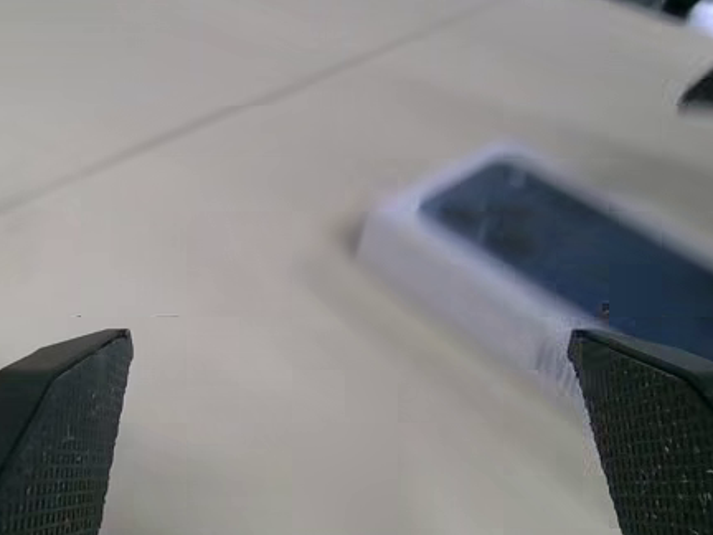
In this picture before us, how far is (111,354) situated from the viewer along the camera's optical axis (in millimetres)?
91

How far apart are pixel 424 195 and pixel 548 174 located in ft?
0.225

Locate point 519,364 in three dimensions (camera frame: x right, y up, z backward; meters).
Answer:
(0.055, -0.033, -0.226)

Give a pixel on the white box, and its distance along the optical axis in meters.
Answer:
(467, 278), 0.231 meters

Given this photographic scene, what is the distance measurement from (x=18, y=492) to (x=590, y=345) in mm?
81

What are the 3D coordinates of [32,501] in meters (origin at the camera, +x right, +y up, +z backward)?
(-0.033, -0.024, -0.062)

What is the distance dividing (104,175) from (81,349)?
20.1 centimetres

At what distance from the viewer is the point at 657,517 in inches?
3.22

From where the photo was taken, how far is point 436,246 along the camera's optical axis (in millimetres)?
238

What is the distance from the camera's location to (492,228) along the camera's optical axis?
260mm

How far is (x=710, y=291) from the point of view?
0.261 metres

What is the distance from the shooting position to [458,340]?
0.784 ft

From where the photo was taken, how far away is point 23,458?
0.061 metres

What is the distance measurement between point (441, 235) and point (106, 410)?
6.83 inches

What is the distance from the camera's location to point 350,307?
239mm
